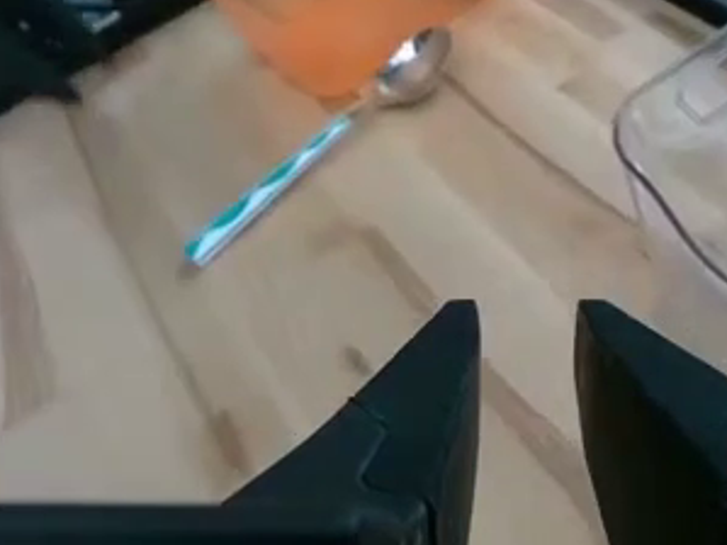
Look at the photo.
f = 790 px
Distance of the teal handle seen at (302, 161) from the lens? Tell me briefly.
The depth of the teal handle seen at (302, 161) is 46.6 centimetres.
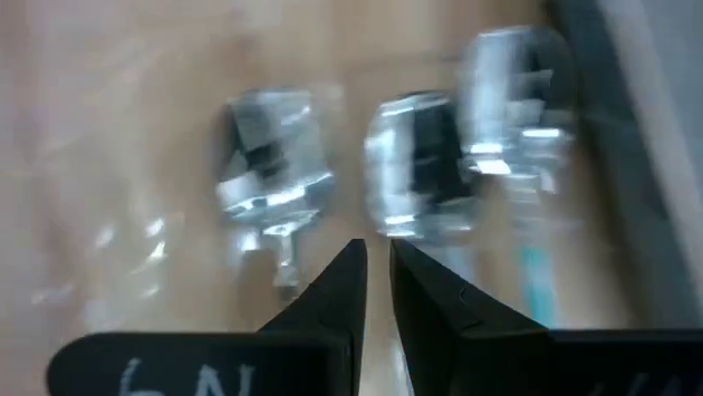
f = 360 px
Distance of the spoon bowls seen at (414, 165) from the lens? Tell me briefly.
The depth of the spoon bowls seen at (414, 165) is 13.2 centimetres.
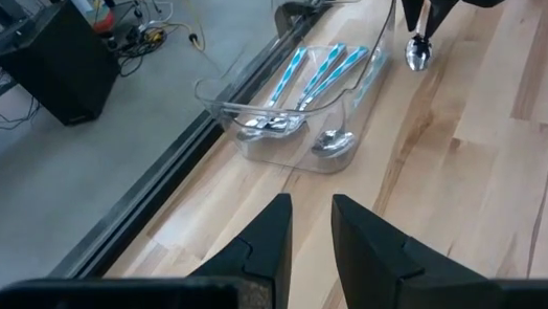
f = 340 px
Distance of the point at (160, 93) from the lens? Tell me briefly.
The depth of the point at (160, 93) is 225.6 centimetres.
